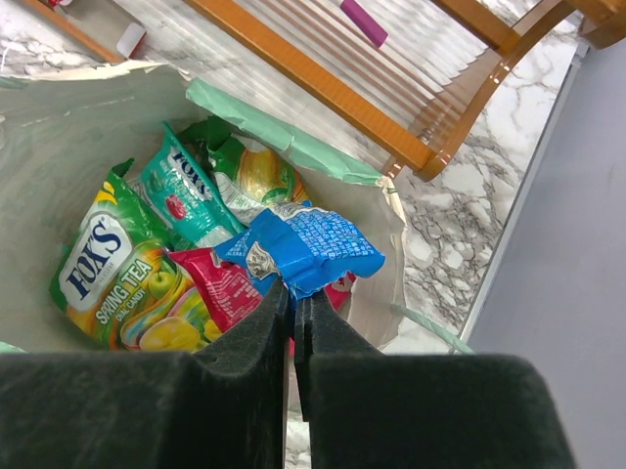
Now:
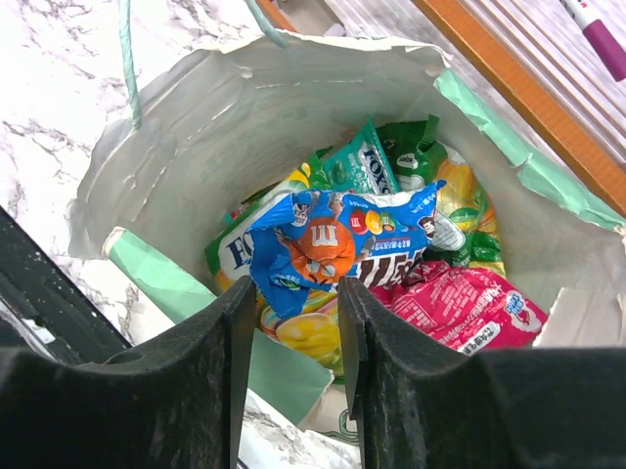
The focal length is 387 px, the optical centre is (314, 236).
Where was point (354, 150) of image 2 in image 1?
[164, 157]
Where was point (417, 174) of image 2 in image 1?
[218, 171]
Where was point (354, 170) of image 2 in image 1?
[169, 176]
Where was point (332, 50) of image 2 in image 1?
[73, 82]
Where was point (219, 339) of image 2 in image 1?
on the gripper
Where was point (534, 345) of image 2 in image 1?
[352, 291]
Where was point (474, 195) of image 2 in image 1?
[281, 175]
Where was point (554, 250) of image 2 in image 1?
[352, 207]
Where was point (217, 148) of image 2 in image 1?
[9, 191]
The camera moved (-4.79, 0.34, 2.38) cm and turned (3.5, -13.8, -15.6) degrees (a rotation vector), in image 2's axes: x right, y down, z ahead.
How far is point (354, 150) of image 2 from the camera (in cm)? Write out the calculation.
Match in image 1: (164, 157)
Lens distortion: small
Without the rotation = (164, 157) rotated by (-3.5, 13.8, 15.6) degrees = (285, 162)
Disparity in x = 285 - 354 = -69 px
Pixels from centre = 285 - 314 = -29 px
Depth = (focal length * move right - pixels from centre * move ahead) / disparity = (387 * (-4.79) - (-29) * 2.38) / (-69) = (-1853.73 - (-69.02)) / (-69) = -1784.71 / (-69) = 25.9 cm
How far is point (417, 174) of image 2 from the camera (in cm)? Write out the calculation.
Match in image 1: (218, 171)
Lens distortion: small
Without the rotation = (218, 171) rotated by (-3.5, 13.8, 15.6) degrees = (329, 186)
Disparity in x = 329 - 417 = -88 px
Pixels from centre = 329 - 314 = 15 px
Depth = (focal length * move right - pixels from centre * move ahead) / disparity = (387 * (-4.79) - 15 * 2.38) / (-88) = (-1853.73 - 35.7) / (-88) = -1889.43 / (-88) = 21.5 cm
